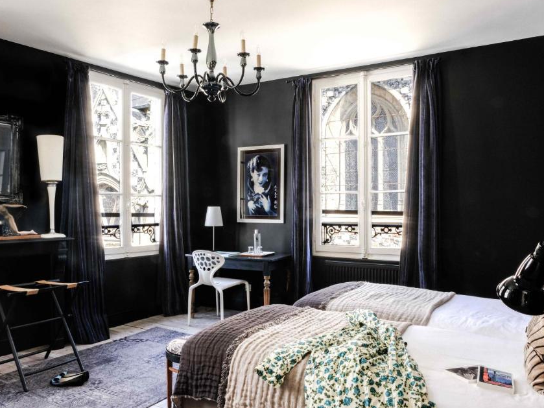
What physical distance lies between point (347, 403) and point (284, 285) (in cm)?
356

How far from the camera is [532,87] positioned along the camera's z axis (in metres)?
4.13

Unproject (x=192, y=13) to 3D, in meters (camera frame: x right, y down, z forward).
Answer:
(-0.64, -1.53, 3.48)

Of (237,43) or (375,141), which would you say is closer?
(237,43)

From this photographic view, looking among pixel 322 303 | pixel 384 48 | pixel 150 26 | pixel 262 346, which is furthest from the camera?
pixel 384 48

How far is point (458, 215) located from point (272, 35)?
255cm

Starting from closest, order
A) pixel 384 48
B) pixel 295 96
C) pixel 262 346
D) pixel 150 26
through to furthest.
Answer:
pixel 262 346 → pixel 150 26 → pixel 384 48 → pixel 295 96

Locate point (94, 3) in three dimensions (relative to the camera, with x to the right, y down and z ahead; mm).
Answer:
(-1345, -1523, 3257)

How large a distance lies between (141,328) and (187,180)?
74.7 inches

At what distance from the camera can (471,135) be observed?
4.37 m

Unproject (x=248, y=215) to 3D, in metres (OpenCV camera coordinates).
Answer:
(-0.31, 0.15, 5.62)

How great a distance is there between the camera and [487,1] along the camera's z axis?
3.34 m

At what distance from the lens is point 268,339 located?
2.22m

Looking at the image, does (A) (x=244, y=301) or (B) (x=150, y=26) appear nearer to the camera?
(B) (x=150, y=26)

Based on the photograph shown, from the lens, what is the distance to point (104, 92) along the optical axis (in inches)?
193

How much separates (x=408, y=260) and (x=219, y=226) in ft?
7.95

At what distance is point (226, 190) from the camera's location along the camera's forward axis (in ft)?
19.2

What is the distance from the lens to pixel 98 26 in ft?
12.1

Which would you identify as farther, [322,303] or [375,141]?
[375,141]

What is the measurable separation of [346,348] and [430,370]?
15.1 inches

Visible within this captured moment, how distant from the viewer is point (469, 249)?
4359mm

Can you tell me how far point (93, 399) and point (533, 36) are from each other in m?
4.84

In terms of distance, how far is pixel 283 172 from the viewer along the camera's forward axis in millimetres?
5346
